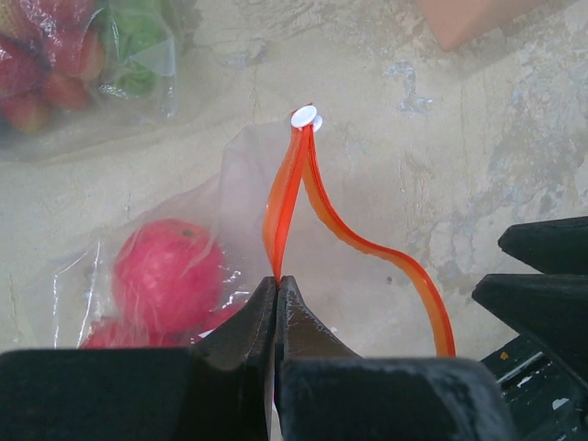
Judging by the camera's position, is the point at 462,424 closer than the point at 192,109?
Yes

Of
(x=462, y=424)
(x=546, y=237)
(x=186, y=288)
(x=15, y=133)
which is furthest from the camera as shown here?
(x=15, y=133)

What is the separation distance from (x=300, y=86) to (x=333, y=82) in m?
0.031

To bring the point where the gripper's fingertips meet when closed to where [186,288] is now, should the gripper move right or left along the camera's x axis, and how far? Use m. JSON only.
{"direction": "left", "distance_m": 0.066}

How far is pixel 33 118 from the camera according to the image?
281mm

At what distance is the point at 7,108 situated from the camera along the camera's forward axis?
0.264 meters

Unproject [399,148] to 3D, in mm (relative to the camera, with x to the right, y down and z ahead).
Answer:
(96, -72, 341)

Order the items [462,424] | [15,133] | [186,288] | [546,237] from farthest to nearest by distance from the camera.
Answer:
[15,133], [186,288], [546,237], [462,424]

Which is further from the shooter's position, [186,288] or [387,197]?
[387,197]

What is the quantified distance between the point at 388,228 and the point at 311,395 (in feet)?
1.030

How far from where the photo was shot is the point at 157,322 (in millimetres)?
234

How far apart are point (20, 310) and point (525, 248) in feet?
1.176

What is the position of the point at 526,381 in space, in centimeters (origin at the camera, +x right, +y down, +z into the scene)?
(21.7, 15.0, 33.6)

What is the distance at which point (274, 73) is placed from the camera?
33.2 cm

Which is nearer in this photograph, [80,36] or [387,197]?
[80,36]

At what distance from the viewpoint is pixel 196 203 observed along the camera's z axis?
1.028ft

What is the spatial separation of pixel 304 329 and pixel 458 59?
0.367 m

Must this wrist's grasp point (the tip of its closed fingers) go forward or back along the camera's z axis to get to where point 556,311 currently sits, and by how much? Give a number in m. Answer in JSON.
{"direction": "back", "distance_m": 0.033}

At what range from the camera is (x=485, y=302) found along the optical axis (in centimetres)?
13.3

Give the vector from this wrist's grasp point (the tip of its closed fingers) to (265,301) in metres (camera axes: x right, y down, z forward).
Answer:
(-0.002, 0.000, -0.036)

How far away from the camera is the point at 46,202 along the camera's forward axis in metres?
0.298

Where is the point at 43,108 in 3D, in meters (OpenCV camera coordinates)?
(-0.202, -0.091, 0.279)

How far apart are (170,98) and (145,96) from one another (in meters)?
0.020

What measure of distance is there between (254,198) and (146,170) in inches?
3.83

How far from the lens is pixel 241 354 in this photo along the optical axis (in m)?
0.073

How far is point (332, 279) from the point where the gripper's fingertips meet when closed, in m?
0.181

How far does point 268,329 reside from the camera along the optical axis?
9.1 cm
